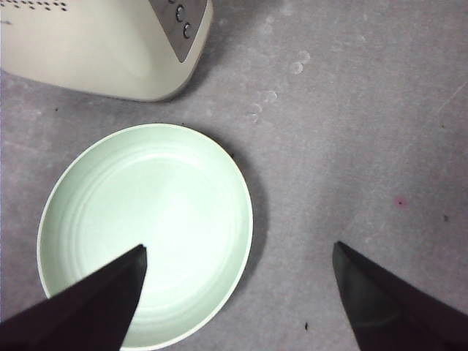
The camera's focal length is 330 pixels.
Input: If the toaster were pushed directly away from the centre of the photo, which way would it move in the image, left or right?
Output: Left.
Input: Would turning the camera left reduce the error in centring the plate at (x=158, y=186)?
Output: Yes.
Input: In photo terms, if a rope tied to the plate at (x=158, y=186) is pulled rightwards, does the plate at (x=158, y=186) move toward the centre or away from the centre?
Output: Toward the centre.
